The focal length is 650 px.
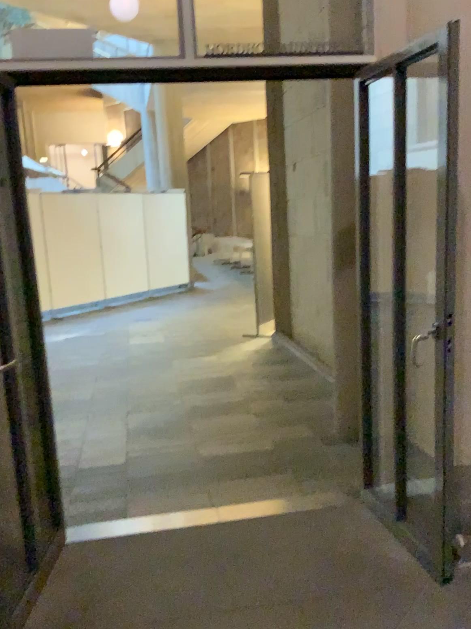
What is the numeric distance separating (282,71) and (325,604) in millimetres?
2333

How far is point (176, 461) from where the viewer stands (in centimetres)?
404

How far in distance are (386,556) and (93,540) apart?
1.38 m

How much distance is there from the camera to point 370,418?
3402mm

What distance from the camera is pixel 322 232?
16.2 ft

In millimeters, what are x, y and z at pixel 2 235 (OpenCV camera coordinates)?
(-1034, -348, 2892)

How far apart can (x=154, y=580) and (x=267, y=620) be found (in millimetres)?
558

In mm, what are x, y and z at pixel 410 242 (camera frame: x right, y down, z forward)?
(788, -326, 2919)

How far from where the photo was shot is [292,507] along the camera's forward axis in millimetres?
3371

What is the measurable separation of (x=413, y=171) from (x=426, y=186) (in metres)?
0.09

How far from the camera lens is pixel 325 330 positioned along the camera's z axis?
4.84 meters

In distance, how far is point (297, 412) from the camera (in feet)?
15.9

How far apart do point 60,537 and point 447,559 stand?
1.77 meters

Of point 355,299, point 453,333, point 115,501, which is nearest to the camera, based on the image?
point 453,333

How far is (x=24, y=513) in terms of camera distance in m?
2.71

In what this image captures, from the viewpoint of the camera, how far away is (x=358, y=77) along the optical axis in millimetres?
2956

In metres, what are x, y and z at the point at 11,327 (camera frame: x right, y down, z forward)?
(-1.01, 0.06, 2.94)

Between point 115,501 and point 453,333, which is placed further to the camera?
point 115,501

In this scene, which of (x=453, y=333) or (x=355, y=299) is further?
(x=355, y=299)

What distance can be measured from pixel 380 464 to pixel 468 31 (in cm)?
210

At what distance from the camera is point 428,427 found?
2.97 meters

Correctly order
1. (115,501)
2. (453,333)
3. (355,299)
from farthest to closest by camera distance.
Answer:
(355,299)
(115,501)
(453,333)
